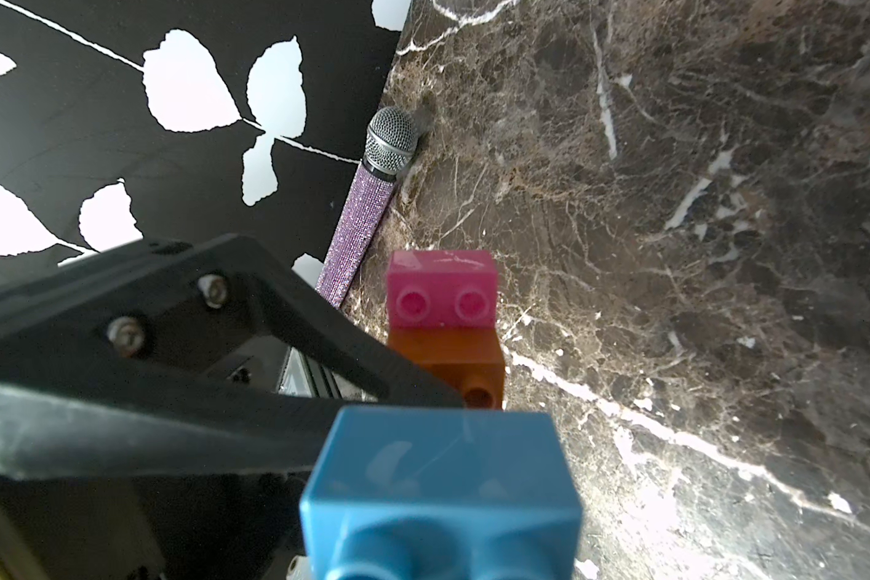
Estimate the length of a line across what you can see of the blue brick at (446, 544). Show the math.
True size ≈ 3.2 cm
Edge pixels: (306, 544), (578, 544)
Size in the image = 578 − 306 = 272 px
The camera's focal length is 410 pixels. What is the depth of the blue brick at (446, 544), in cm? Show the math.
Depth = focal length × true size / size in the image = 410 × 3.2 / 272 = 4.8 cm
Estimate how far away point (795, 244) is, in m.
0.16
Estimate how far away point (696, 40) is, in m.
0.21
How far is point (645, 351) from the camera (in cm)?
20.8
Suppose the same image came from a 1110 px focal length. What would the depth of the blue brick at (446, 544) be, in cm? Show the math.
Depth = focal length × true size / size in the image = 1110 × 3.2 / 272 = 13.1 cm
